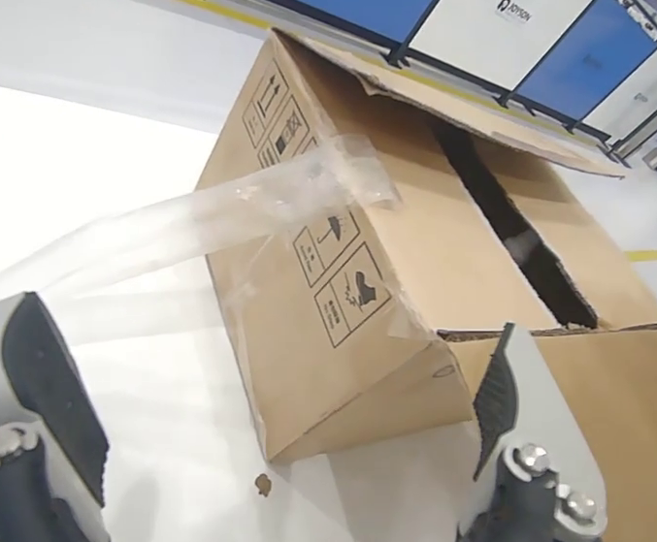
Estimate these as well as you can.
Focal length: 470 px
Pick the farther one: point [314, 461] or point [0, 75]. Use a full sentence.
In this photo, of point [314, 461] and point [0, 75], the more distant one is point [0, 75].

Pick the farther one: point [616, 106] or point [349, 239]. Use a full sentence.
In this photo, of point [616, 106] and point [349, 239], the more distant one is point [616, 106].

Pick the farther one: point [245, 35] or point [192, 385]. Use a full sentence.
In this photo, of point [245, 35] and point [192, 385], the more distant one is point [245, 35].

Depth of point [484, 253] from the viewer, in centimetres? Use a full sentence.
Point [484, 253] appears at a camera distance of 27.7 centimeters.

If you stretched a string from point [616, 106] straight to point [245, 35], how long would it be, in centimetres? Use a full sentence.
The straight-line distance between point [616, 106] and point [245, 35] is 428.0 centimeters.

How much is the distance from point [484, 253] to point [192, 385], in centimetres? Tell me briefly.
Straight-line distance, point [484, 253] to point [192, 385]: 20.0 centimeters.

